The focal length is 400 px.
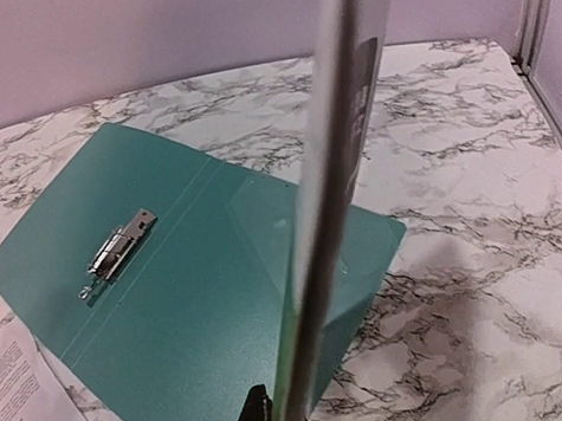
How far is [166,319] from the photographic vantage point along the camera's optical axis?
0.39 meters

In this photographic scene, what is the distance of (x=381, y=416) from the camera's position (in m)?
0.30

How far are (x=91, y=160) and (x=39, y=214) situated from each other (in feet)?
0.37

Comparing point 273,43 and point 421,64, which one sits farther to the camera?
point 273,43

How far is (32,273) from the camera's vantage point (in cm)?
45.2

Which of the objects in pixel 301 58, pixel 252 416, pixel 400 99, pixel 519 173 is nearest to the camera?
pixel 252 416

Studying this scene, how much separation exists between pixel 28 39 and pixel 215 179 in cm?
42.2

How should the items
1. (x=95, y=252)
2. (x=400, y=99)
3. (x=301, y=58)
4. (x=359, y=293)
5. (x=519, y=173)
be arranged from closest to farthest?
1. (x=359, y=293)
2. (x=519, y=173)
3. (x=95, y=252)
4. (x=400, y=99)
5. (x=301, y=58)

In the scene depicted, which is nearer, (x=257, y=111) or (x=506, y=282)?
(x=506, y=282)

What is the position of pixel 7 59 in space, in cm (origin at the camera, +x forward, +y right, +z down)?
(56.3, -48.2, -26.3)

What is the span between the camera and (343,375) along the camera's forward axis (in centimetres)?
32.6

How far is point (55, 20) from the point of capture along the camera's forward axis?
1.691 feet

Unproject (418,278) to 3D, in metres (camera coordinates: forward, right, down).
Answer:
(0.362, 0.129, 0.064)

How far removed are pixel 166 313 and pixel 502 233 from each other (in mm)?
350

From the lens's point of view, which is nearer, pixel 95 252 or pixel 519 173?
pixel 519 173

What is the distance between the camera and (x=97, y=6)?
0.51m

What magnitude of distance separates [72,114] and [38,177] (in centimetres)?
14.8

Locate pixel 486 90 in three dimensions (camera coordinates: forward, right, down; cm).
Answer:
(48.4, 28.1, -16.0)

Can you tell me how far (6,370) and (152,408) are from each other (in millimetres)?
207

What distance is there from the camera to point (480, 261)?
0.36m

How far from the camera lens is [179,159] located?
1.680 ft

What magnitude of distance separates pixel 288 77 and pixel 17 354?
522 millimetres

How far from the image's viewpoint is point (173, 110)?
57.9cm
